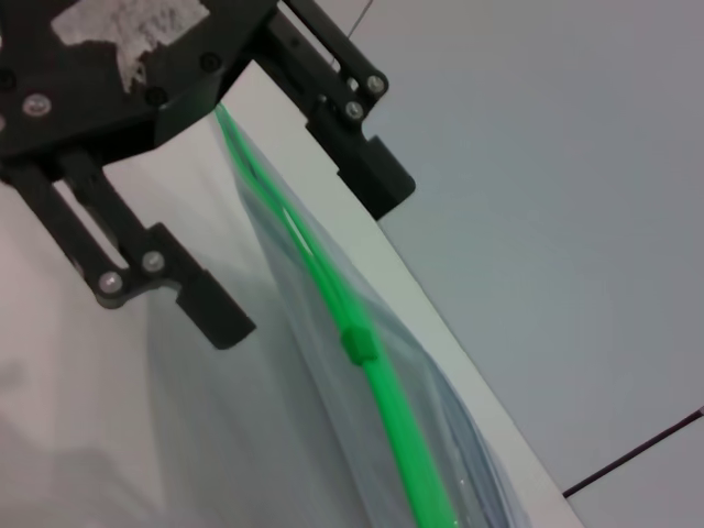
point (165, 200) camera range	445 millimeters
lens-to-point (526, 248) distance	492 millimeters
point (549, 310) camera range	487 millimeters
